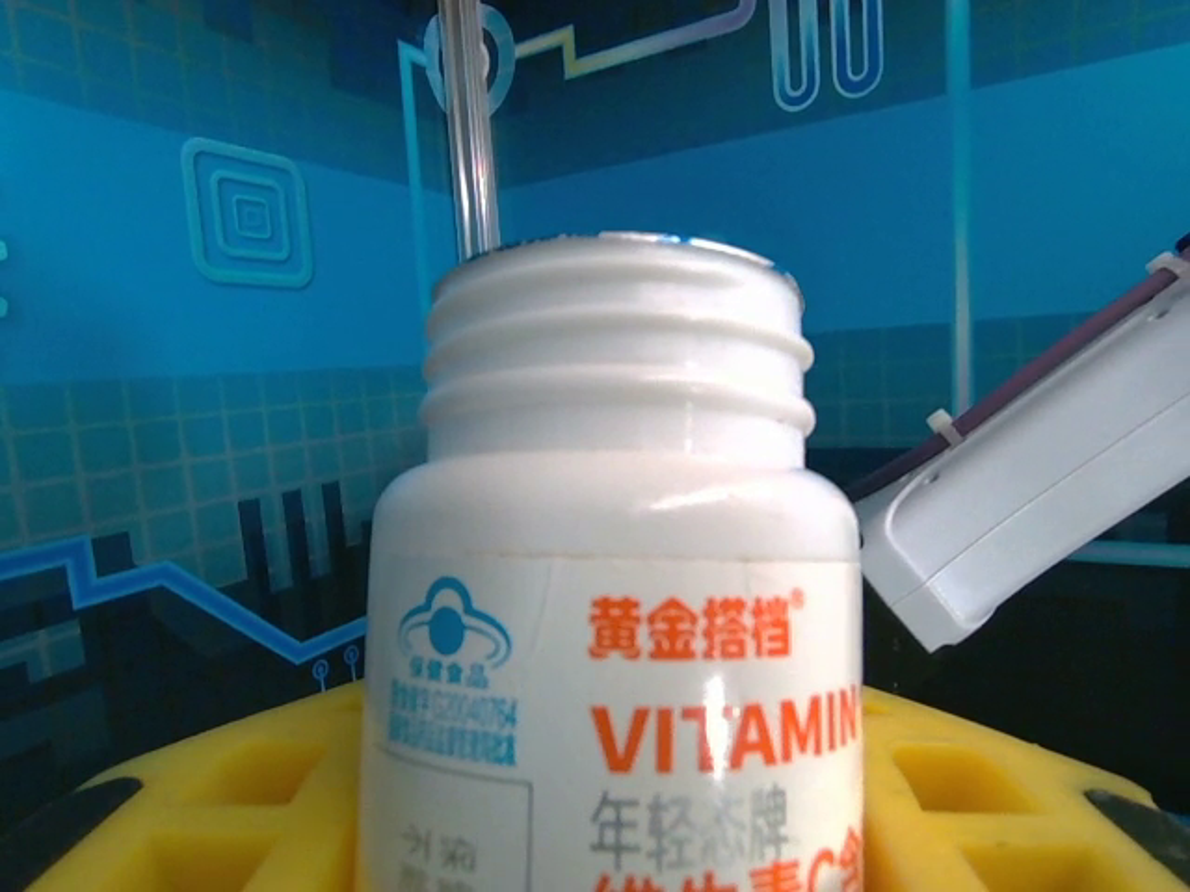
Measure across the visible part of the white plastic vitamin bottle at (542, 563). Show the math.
Physical size ≈ 4.2 cm
Edges: (372, 563), (858, 563)
Size in the image = 858 − 372 = 486 px
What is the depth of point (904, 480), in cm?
28.2
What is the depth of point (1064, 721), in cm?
61.8
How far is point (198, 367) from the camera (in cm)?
57.7
